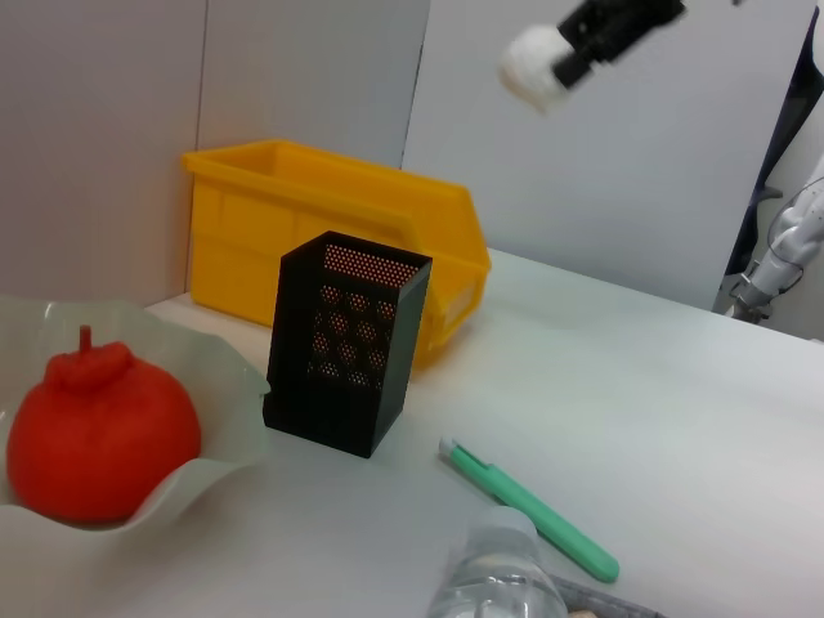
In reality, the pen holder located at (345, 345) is 9.1 cm wide.
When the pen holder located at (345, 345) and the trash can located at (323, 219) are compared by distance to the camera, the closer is the pen holder.
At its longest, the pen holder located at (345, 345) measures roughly 13.0 cm.
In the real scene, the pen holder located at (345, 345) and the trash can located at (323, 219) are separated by 14.3 cm, point to point.
